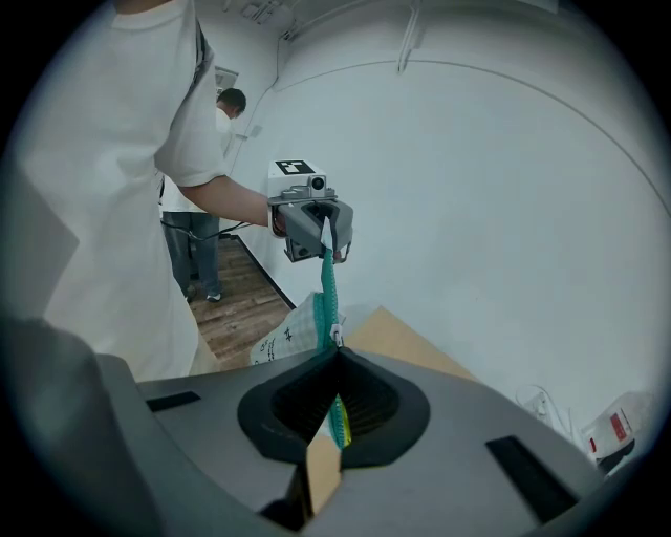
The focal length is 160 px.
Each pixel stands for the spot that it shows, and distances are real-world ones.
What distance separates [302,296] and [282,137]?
5.111ft

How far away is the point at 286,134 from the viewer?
1.184 m

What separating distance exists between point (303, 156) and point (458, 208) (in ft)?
3.807

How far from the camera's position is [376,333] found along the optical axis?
1.942ft

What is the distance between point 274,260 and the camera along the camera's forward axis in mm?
1637

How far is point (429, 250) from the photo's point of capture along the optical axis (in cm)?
69.9

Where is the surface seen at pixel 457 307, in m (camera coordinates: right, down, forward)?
(0.568, 0.179, 0.648)

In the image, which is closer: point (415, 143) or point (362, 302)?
point (415, 143)

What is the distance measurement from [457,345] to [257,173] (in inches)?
92.15

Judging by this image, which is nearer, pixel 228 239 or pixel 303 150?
pixel 303 150

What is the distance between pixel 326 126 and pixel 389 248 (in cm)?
100.9

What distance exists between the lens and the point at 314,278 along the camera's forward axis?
1280mm

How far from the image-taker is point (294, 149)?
45.41 inches

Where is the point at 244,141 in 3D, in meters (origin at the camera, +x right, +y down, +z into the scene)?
(-1.240, -1.699, 1.546)

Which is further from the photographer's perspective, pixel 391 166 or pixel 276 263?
pixel 276 263

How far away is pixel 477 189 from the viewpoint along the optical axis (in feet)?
1.680

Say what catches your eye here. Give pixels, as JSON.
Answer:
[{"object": "teal zipper", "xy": [327, 290]}]

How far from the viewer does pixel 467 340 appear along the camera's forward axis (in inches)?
24.64
